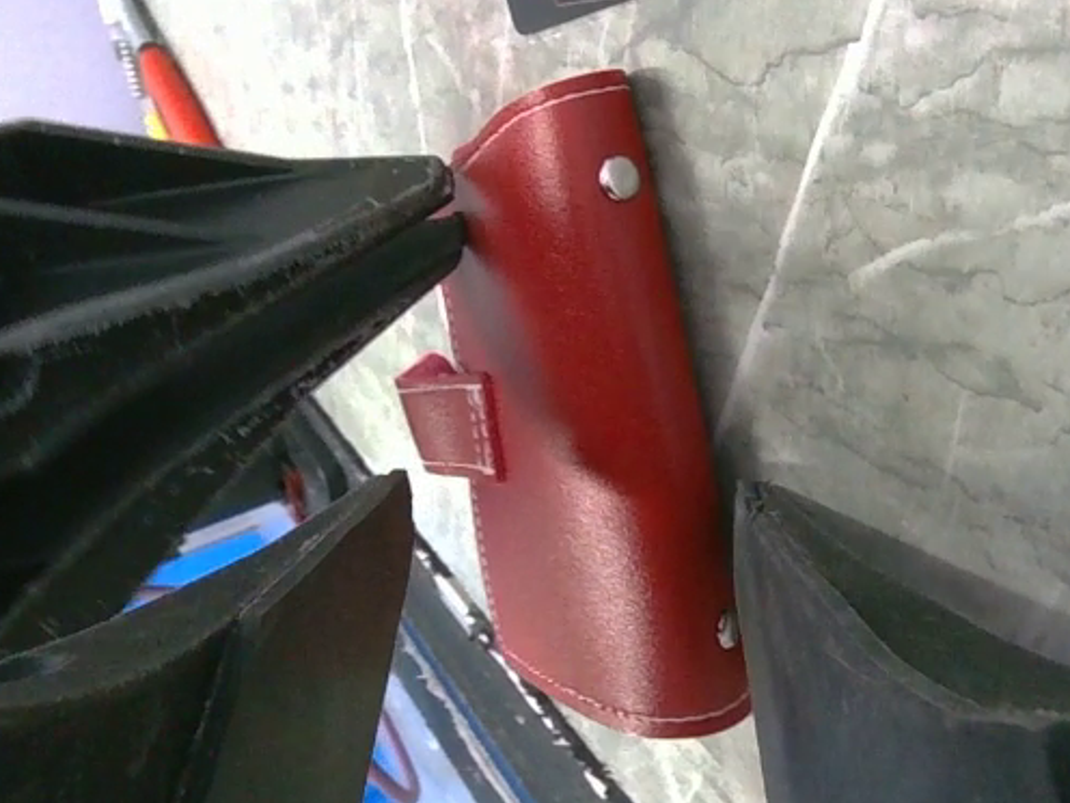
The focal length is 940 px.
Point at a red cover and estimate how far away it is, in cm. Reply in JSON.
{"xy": [566, 415], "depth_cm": 15.6}
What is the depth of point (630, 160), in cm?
14.4
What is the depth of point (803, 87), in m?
0.115
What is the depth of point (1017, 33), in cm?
8.9
